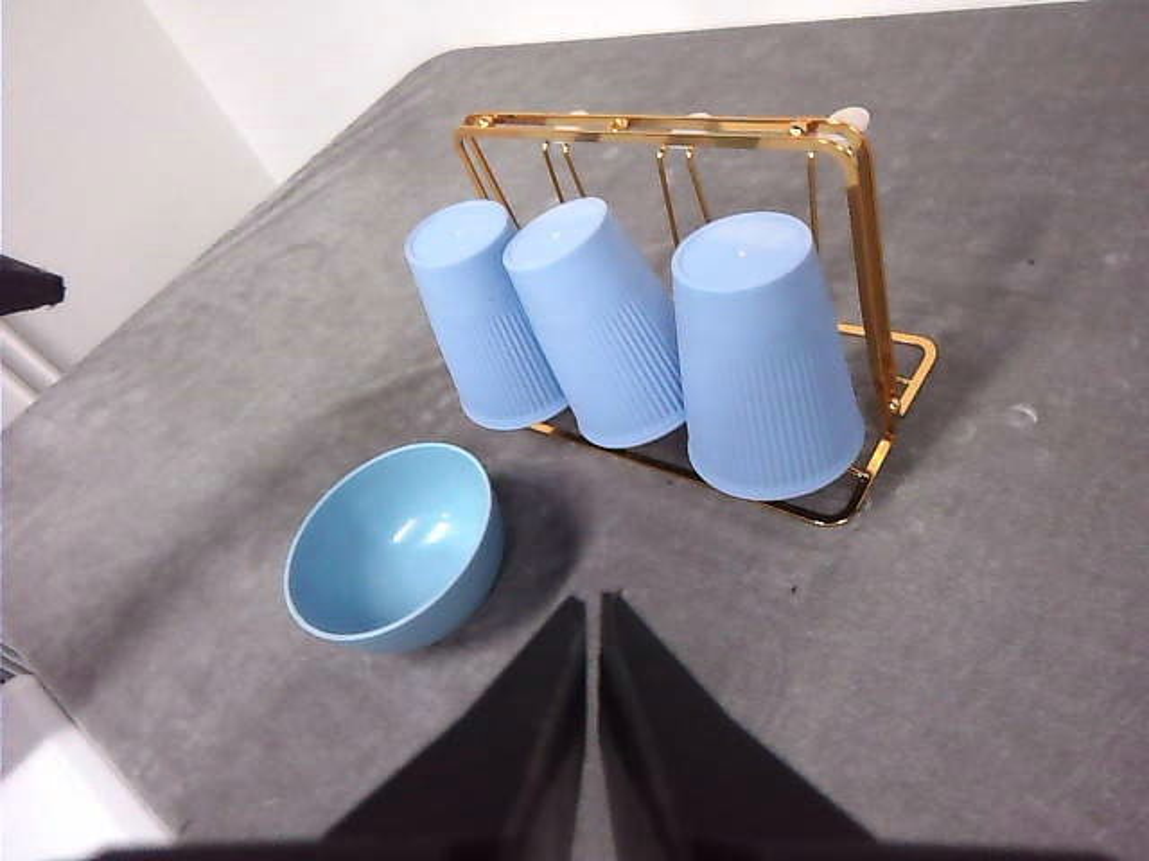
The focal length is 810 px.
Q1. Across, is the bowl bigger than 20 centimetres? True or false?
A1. False.

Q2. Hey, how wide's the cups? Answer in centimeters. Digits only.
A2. 6.6

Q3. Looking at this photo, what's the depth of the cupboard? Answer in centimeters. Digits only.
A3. 34.4

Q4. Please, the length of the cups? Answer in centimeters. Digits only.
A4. 12.4

